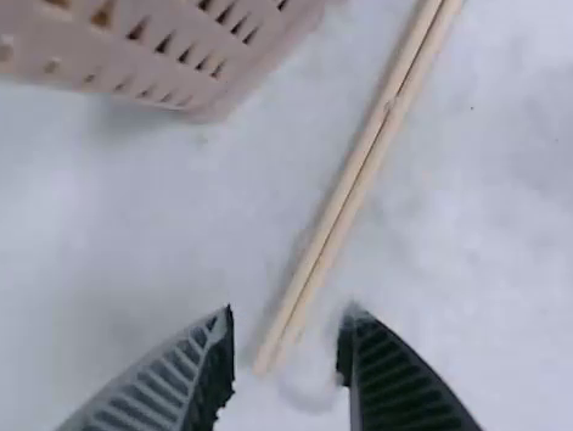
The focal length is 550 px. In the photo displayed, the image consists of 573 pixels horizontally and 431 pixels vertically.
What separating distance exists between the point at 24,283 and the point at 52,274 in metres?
0.015

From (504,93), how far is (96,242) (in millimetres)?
179

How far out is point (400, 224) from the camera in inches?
8.54

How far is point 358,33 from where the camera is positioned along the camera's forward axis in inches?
8.64

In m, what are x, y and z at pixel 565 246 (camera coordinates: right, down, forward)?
(0.102, 0.011, 0.207)

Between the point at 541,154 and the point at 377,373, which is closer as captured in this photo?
the point at 377,373

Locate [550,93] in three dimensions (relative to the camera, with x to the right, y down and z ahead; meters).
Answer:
(0.096, -0.044, 0.206)

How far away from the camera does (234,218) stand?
231 millimetres

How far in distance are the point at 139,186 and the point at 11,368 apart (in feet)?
0.356

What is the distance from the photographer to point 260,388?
233 millimetres

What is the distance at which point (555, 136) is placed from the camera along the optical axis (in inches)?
8.13

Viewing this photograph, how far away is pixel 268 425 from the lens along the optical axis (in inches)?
9.22

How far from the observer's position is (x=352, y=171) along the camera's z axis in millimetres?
221

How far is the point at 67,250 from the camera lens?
0.246 metres

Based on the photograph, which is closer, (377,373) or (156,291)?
(377,373)

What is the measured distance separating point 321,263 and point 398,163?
0.163 feet

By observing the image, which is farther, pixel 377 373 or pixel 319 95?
pixel 319 95
